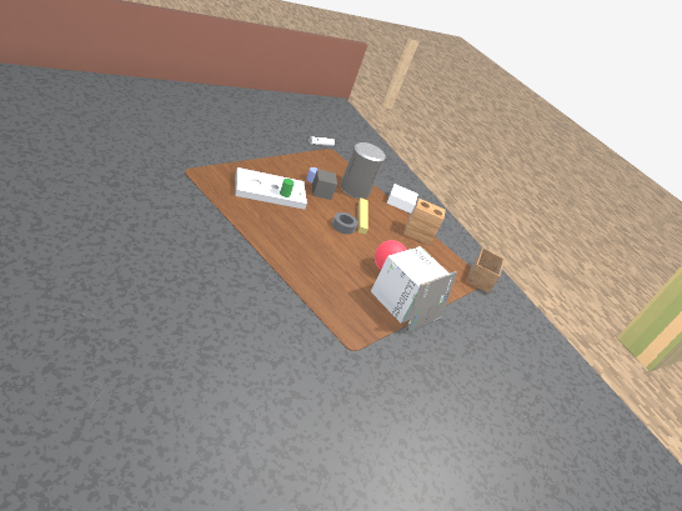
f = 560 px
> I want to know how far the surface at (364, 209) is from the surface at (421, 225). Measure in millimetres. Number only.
131
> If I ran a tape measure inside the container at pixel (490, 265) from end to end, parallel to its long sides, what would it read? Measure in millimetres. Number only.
70
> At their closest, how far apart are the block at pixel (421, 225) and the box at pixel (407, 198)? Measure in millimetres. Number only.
54
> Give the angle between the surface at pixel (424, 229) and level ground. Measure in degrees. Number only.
90
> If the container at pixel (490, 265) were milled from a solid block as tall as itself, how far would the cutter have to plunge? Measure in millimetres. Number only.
46
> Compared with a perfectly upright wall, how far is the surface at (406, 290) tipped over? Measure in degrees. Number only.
0
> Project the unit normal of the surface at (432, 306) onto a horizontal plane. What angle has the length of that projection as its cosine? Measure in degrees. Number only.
12
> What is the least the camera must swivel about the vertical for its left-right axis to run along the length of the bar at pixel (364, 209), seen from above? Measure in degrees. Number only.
88
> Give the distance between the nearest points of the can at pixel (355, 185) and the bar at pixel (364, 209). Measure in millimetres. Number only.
15
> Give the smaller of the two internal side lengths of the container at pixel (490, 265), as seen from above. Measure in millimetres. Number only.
47
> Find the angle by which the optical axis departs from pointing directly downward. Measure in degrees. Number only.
54
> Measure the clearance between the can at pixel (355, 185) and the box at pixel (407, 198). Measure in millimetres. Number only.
44
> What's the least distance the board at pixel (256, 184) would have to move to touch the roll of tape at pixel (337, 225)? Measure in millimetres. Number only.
64
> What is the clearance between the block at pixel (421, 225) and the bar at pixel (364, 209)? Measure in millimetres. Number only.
89
